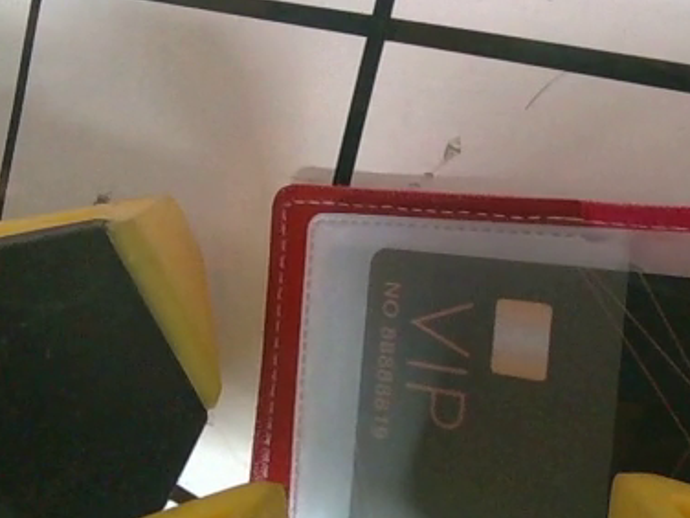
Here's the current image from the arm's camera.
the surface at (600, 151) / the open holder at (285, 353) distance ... 63 millimetres
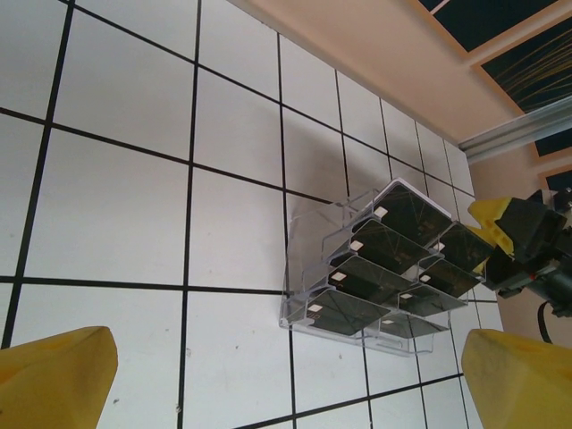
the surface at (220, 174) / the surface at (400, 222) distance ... 156 millimetres
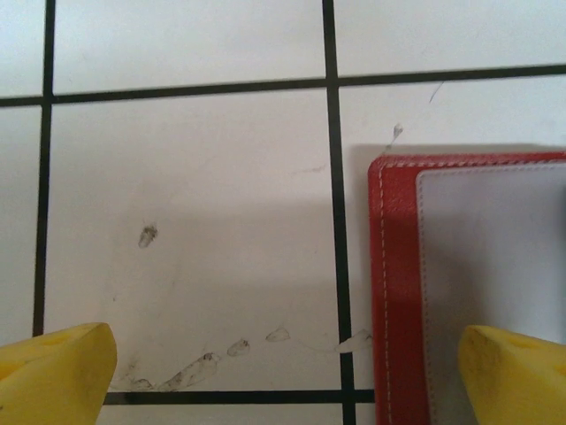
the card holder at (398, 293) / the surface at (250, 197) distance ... 55 millimetres
